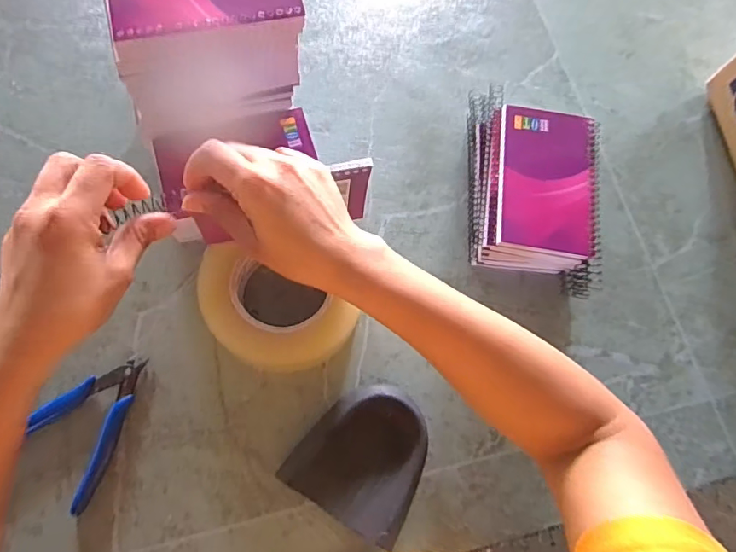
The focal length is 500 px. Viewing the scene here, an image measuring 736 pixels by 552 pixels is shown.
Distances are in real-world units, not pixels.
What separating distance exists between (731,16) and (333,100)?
19.04 inches

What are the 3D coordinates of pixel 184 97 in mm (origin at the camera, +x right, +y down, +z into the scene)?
(-144, -139, 383)

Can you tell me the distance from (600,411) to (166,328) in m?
0.34

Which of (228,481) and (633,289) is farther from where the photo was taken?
(633,289)

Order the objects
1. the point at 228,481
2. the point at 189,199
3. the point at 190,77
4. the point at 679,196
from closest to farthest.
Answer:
the point at 189,199 → the point at 190,77 → the point at 228,481 → the point at 679,196

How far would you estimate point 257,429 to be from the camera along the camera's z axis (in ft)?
1.37

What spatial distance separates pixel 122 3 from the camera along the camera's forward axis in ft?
1.10

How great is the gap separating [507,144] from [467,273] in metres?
0.12

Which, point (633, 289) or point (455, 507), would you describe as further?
point (633, 289)

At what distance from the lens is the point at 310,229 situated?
29.3cm

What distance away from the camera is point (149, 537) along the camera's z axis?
1.277 feet

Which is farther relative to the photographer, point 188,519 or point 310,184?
point 188,519

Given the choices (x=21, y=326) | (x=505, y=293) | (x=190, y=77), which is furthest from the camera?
(x=505, y=293)

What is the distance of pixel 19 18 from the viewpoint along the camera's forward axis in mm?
506

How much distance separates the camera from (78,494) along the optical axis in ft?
1.26

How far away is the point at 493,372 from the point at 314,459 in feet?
0.53

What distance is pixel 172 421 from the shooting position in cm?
41.2

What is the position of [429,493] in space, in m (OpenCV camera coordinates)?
(0.049, 0.176, 0.412)

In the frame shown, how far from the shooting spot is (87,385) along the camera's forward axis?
1.328ft

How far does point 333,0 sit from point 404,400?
436 mm

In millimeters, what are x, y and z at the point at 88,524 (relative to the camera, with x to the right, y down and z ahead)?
(-219, 193, 385)

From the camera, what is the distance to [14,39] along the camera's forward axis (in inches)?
19.69

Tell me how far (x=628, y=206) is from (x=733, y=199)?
111 millimetres
